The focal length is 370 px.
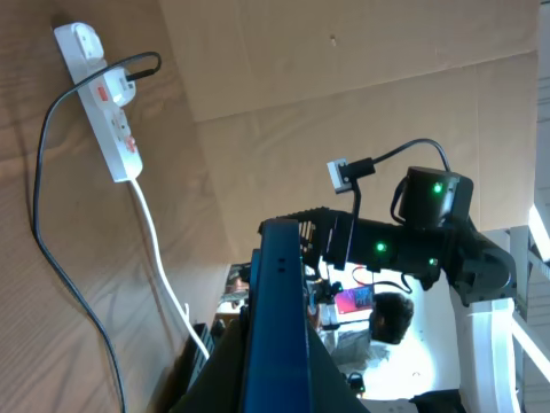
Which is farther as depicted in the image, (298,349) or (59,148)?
(59,148)

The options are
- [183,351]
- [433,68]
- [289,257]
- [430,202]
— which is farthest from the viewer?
[433,68]

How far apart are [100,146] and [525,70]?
0.836 meters

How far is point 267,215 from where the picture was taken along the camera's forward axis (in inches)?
38.63

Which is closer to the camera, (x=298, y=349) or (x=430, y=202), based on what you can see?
(x=298, y=349)

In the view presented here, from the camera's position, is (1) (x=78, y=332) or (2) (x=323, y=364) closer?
(2) (x=323, y=364)

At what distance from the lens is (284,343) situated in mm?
74

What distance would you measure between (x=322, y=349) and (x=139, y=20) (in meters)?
0.779

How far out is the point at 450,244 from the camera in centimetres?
40.9

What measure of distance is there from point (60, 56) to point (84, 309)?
1.002ft

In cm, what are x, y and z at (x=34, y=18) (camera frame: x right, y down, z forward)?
(-27.3, -21.3, 41.8)

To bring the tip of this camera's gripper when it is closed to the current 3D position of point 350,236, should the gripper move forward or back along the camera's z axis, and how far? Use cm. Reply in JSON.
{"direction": "forward", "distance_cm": 31.5}

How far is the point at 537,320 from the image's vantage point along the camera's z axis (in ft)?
10.479

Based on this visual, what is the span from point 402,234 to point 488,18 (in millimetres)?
603

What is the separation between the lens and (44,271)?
36.9cm

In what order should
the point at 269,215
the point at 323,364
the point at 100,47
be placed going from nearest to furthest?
the point at 323,364 < the point at 100,47 < the point at 269,215

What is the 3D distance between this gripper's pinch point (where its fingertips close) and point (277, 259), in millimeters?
20

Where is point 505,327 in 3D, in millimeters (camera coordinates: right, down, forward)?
(255, 133, 408)

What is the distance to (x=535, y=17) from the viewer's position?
0.739m

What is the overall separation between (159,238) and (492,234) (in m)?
3.556

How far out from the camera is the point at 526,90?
791mm

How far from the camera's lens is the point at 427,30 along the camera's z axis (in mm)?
773

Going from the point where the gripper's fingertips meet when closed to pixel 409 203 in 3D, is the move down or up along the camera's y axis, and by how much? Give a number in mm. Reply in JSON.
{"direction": "up", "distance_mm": 37}

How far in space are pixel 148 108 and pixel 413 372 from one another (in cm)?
334.0

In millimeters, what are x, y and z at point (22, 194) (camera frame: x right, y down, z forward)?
(-246, -12, 359)

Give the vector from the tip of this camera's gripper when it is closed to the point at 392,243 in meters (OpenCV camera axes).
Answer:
(0.134, 0.008, 0.324)

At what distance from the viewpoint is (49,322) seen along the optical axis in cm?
36.4
